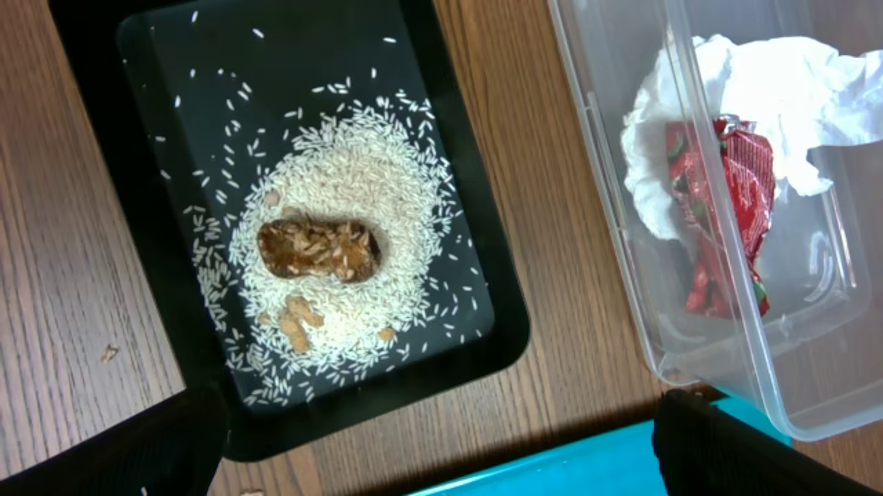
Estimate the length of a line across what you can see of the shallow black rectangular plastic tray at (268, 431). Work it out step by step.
True size ~ 18.9 cm
Edge pixels: (134, 237), (466, 119)
Size in the image = sqrt((466 - 134)**2 + (237 - 119)**2) = 352 px
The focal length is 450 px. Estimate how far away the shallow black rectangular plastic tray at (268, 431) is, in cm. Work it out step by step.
Depth = focal length * true size / size in the image = 450 * 18.9 / 352 = 24.2 cm
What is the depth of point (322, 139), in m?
0.274
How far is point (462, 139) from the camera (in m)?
0.270
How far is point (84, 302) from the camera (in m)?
0.255
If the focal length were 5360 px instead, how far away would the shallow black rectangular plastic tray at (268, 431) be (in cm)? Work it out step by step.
Depth = focal length * true size / size in the image = 5360 * 18.9 / 352 = 287.8 cm
